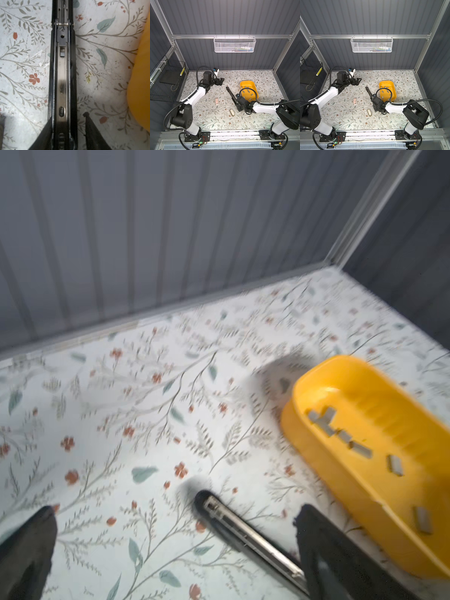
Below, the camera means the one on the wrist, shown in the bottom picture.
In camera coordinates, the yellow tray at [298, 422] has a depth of 33.7 cm.
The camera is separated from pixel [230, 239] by 48.5 cm.
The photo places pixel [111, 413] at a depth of 31.7 cm.
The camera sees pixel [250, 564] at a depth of 27.8 cm.
